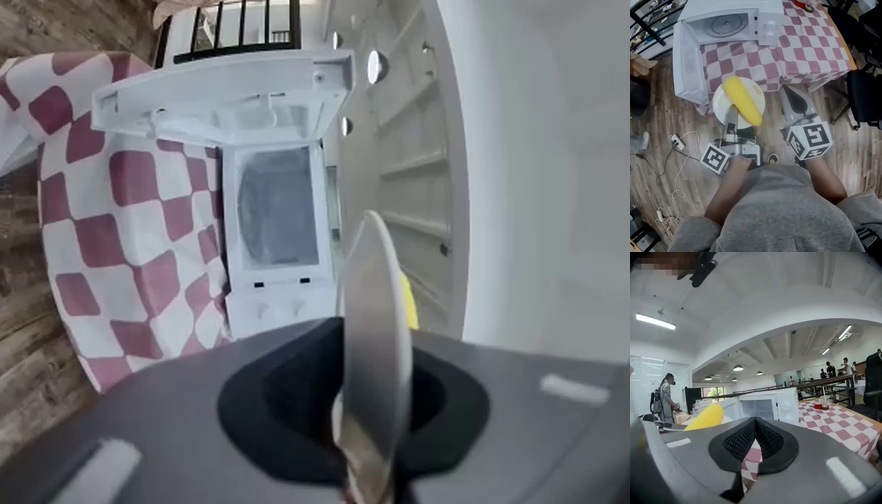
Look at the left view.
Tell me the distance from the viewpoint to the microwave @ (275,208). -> 50.0 cm
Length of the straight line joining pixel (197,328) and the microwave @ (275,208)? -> 29.2 cm
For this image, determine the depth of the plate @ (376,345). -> 8.8 cm
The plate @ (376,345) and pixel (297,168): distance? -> 46.9 cm
